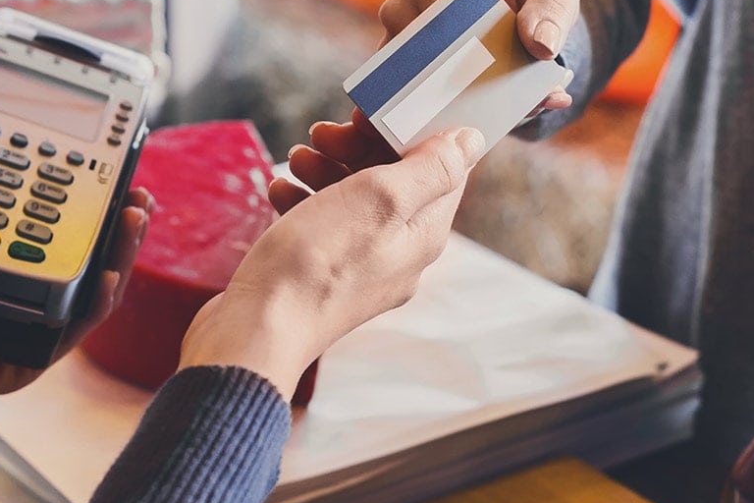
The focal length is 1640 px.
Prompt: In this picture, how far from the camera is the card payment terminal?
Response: approximately 769 mm

